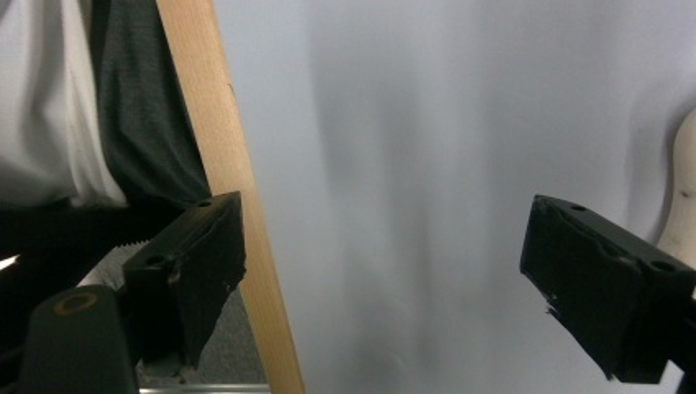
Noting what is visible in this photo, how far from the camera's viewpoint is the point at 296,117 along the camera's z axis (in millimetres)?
153

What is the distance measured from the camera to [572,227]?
74 millimetres

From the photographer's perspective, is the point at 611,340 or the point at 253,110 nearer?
the point at 611,340

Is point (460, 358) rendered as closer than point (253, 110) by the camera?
No

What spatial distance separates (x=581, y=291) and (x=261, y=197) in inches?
5.16

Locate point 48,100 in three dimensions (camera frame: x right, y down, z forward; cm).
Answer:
(-14.6, -4.7, 17.3)

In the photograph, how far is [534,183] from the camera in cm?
15.3

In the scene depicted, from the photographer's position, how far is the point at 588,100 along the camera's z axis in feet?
0.46

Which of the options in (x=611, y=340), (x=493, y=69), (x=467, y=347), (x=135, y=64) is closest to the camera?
(x=611, y=340)

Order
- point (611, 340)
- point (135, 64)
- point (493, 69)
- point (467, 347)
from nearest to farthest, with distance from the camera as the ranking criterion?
point (611, 340), point (493, 69), point (135, 64), point (467, 347)

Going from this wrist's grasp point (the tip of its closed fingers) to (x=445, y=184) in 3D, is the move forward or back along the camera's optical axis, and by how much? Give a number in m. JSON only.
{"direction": "forward", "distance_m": 0.045}

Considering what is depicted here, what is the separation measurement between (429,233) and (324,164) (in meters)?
0.06

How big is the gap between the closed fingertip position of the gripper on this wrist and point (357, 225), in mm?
56

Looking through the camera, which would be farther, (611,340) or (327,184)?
(327,184)

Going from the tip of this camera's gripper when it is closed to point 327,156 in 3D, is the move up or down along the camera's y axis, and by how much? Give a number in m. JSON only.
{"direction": "up", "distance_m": 0.024}

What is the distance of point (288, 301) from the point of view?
0.19 metres

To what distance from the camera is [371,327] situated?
0.19m

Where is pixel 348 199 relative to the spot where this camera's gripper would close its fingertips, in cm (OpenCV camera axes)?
(-0.8, -0.5, 5.1)

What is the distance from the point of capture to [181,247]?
60mm

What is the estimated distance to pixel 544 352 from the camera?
0.18 metres

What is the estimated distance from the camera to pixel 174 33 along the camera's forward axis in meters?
0.15

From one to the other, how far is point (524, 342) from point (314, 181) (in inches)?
5.31

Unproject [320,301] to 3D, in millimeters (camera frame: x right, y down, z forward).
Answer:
(-14, 54, 185)

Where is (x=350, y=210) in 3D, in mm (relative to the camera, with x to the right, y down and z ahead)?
(1, 7, 166)

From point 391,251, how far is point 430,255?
0.02 m

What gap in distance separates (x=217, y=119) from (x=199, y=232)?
104 mm

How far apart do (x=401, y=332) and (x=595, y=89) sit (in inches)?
5.54
